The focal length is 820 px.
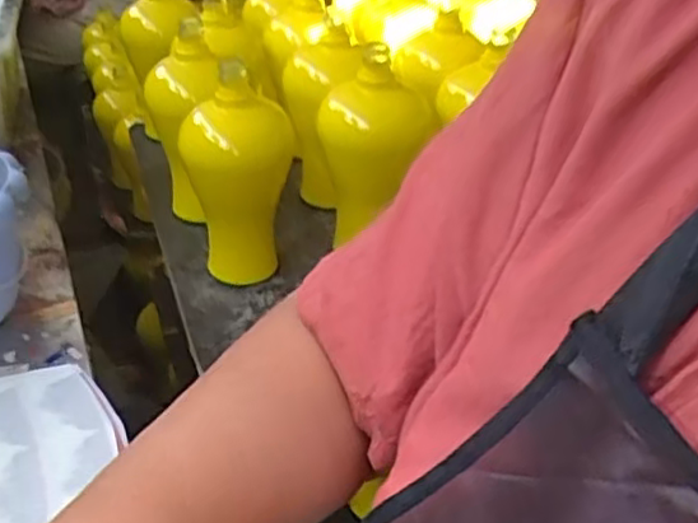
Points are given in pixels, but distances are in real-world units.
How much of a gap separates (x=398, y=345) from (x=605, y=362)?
0.348 ft

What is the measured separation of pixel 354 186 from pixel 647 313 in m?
0.589

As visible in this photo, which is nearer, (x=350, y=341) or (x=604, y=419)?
(x=604, y=419)

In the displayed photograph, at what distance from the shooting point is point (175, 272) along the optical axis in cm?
83.0

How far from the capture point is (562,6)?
26.5 centimetres

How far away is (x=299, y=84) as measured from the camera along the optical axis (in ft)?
2.755

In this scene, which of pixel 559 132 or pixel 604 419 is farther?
pixel 559 132

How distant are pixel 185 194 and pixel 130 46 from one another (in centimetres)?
22.4

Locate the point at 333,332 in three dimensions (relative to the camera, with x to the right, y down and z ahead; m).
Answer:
(-0.007, 0.031, 0.352)

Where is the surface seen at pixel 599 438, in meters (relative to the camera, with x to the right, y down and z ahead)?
(0.063, 0.046, 0.219)

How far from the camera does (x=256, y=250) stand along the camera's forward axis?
0.799m

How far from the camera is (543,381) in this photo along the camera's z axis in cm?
24.5

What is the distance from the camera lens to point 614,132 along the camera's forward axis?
242 mm

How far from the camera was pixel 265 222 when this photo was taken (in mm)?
783

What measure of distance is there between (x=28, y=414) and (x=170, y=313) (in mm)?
759

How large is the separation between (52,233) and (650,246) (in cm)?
61.1

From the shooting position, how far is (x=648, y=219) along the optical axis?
0.232 meters

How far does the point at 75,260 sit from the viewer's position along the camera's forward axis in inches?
38.93

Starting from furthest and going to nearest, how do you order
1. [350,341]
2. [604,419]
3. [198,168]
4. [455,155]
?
[198,168] → [350,341] → [455,155] → [604,419]

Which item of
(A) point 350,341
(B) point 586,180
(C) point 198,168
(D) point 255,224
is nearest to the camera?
(B) point 586,180

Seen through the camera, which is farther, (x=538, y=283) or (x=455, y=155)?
(x=455, y=155)

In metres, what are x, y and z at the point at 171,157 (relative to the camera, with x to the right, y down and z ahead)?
(-0.187, -0.110, 0.853)

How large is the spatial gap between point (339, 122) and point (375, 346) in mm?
460
